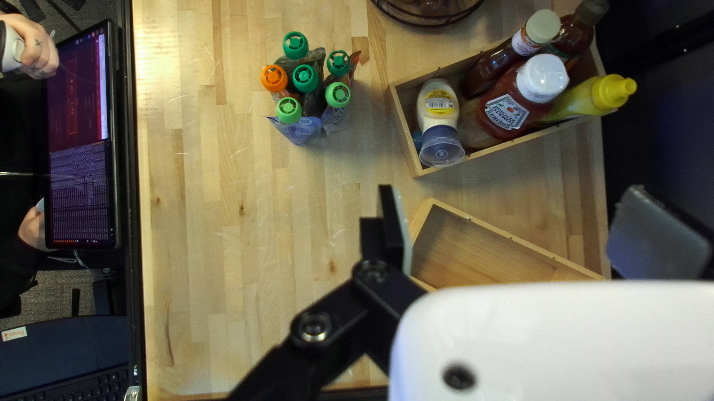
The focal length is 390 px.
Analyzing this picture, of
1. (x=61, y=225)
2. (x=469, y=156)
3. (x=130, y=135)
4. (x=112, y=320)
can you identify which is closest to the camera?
(x=469, y=156)

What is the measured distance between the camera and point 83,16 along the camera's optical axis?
5.059 feet

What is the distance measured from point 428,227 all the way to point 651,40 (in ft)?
1.82

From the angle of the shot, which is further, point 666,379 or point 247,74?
point 247,74

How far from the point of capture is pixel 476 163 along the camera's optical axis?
0.65 m

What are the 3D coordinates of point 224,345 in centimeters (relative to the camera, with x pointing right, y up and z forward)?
(-20.2, -24.1, 62.5)

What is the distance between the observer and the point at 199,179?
0.63 m

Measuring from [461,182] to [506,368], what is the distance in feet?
1.97

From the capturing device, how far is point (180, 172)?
0.63m

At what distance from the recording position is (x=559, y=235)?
647 mm

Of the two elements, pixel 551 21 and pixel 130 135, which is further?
pixel 130 135

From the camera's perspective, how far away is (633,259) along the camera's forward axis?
0.14 m

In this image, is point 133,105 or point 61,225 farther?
point 61,225

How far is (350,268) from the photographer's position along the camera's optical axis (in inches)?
24.98

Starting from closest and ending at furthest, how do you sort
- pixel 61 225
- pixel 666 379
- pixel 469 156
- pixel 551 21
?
pixel 666 379, pixel 551 21, pixel 469 156, pixel 61 225

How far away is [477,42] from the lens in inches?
25.62

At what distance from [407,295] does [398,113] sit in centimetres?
50.5

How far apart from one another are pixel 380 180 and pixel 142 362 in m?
0.48

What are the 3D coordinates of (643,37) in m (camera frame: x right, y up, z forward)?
(0.558, 0.300, 0.745)

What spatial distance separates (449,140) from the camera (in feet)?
1.76

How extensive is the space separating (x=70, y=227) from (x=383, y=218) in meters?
0.73

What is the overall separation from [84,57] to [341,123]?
437mm

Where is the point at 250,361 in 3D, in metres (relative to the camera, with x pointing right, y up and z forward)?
(-0.162, -0.267, 0.626)
